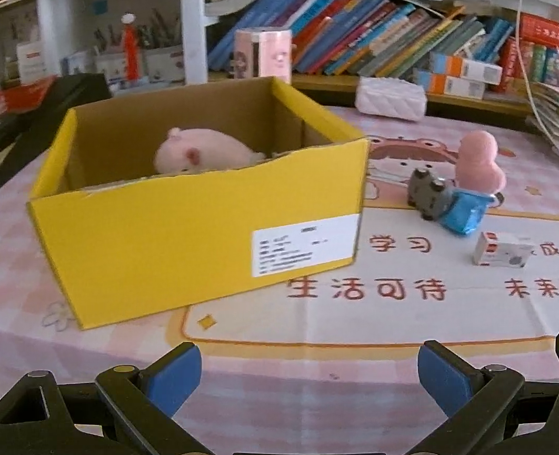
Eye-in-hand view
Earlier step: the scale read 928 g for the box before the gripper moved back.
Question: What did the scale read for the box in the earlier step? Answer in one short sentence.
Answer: The scale read 928 g.

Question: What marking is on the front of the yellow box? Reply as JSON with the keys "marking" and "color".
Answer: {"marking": "rectangular label with printed text", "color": "white"}

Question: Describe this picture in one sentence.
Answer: A two-fingered gripper faces a table with a patterned pink and white cover, where an open yellow box holds a soft pink object, a few small items sit to the right, and a row of books leans on a shelf behind.

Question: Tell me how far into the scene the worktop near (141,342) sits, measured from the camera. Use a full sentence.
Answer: The z-distance from the camera to the worktop near (141,342) is 26.6 centimetres.

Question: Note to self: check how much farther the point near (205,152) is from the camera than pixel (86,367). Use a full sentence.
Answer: How much farther the point near (205,152) is than pixel (86,367) from the camera: 6.9 centimetres.

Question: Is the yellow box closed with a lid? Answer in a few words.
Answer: No, it's open.

